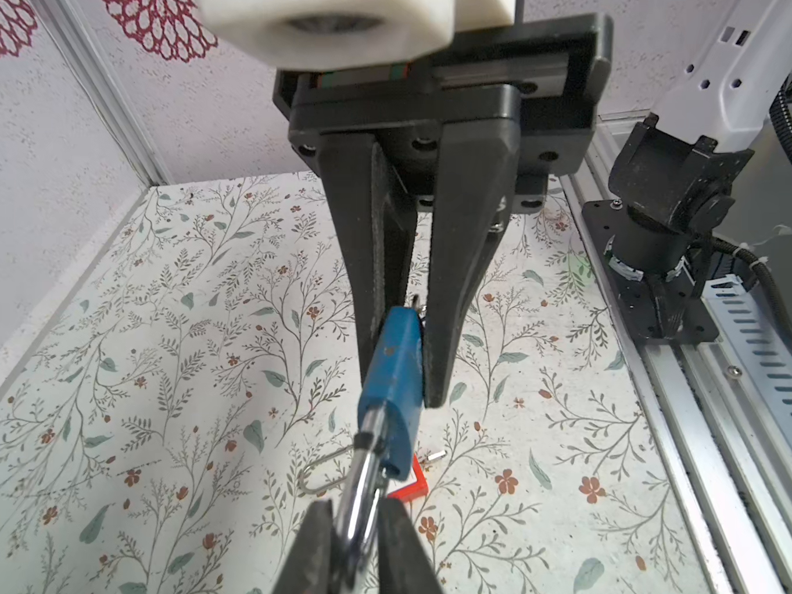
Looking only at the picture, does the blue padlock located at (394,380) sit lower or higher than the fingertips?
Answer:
The blue padlock located at (394,380) is higher in the picture.
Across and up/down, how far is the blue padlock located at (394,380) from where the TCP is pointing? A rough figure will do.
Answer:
Right: 1 centimetre, up: 2 centimetres.
